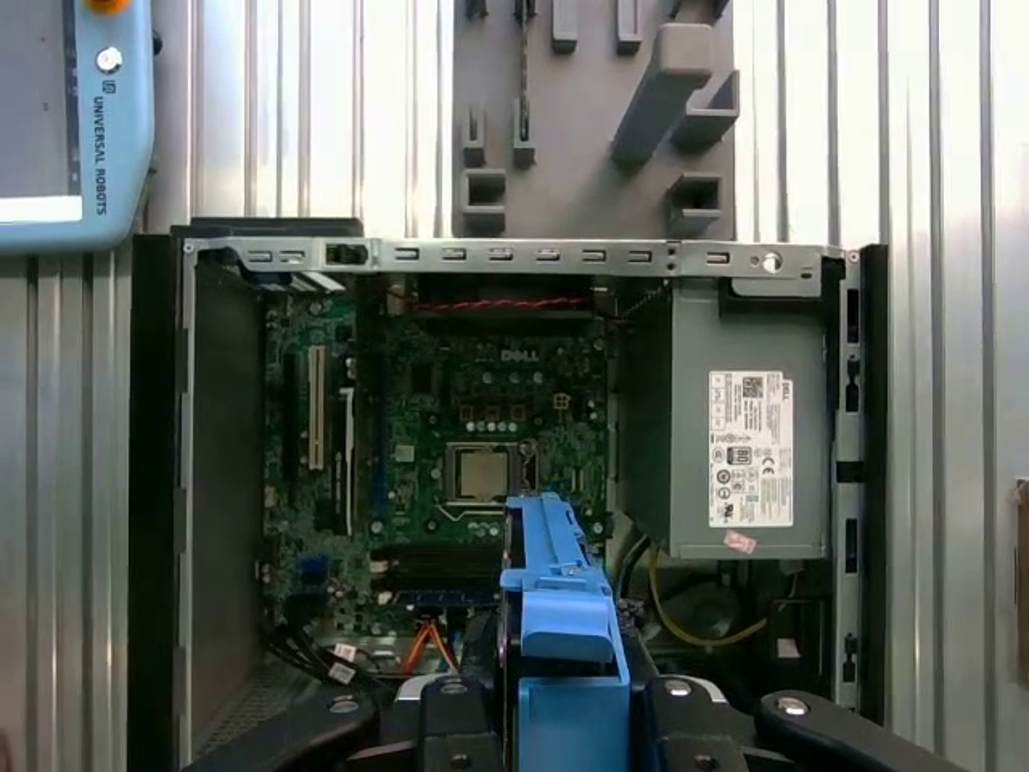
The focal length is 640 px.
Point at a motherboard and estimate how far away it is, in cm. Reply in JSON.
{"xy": [412, 417], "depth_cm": 45.1}
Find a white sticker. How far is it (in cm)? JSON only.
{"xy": [748, 402], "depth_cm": 31.6}
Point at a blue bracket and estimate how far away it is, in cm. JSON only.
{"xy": [573, 716], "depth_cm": 12.0}
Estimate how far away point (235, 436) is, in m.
0.39
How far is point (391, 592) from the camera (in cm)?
43.3
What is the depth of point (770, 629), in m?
0.32
